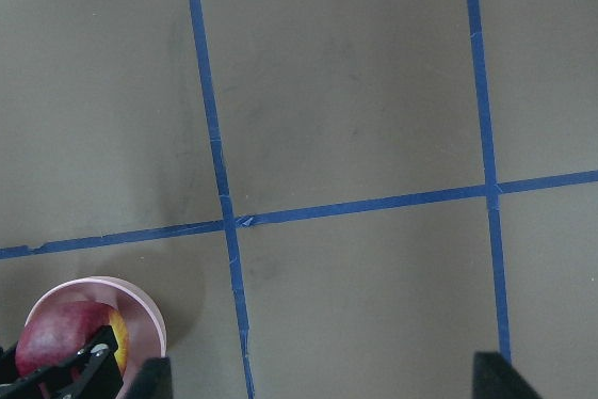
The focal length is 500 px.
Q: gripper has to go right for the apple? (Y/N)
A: N
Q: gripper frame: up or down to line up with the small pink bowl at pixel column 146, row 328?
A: down
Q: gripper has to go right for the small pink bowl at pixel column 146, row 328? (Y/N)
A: N
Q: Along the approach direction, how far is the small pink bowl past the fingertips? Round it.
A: 27cm
